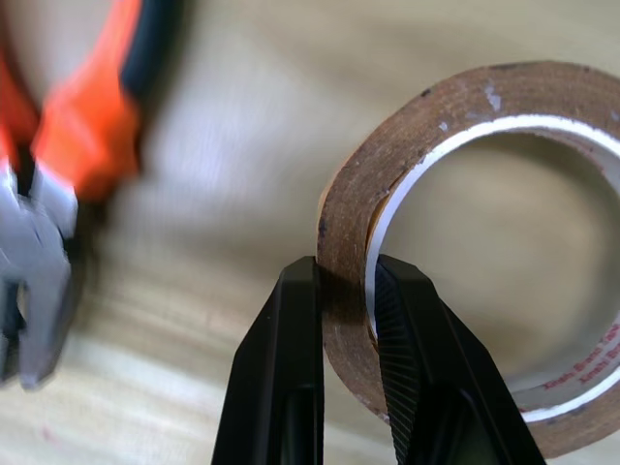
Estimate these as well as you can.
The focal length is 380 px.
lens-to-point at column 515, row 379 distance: 111 millimetres
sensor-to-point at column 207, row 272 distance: 114 millimetres
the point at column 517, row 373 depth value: 114 millimetres
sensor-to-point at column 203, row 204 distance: 110 millimetres
